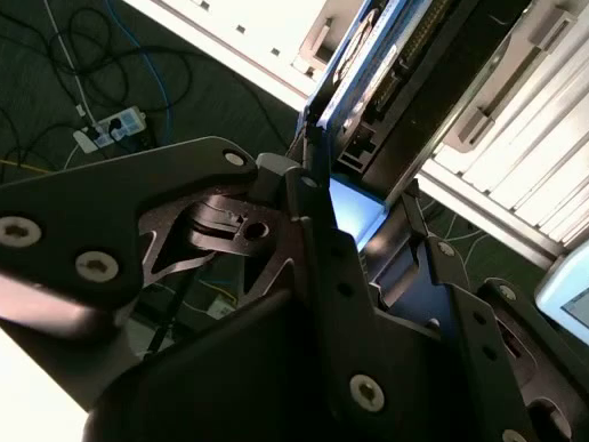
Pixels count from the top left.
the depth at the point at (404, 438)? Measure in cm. 6.9 cm.
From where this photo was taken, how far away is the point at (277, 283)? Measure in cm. 9.6 cm.
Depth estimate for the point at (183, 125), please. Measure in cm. 136.6 cm.
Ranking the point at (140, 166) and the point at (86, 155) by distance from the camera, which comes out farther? The point at (86, 155).
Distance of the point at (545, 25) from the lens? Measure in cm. 38.9 cm.
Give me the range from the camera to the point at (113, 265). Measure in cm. 7.0 cm.
